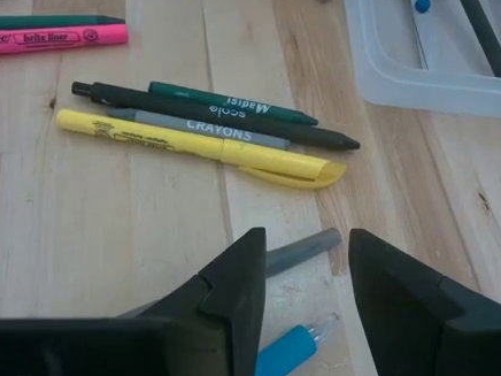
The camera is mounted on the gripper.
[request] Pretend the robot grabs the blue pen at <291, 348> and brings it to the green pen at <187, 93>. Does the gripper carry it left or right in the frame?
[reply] left
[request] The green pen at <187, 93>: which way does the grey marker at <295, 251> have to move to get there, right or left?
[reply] left
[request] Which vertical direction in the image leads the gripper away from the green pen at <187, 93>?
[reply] down
